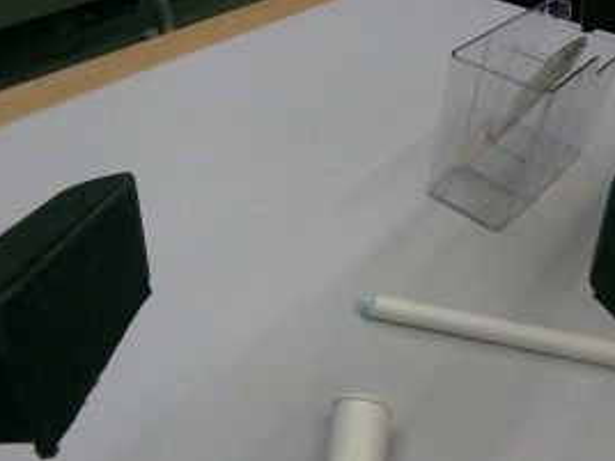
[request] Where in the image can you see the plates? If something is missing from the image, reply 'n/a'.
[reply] n/a
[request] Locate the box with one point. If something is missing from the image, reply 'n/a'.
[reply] column 524, row 115
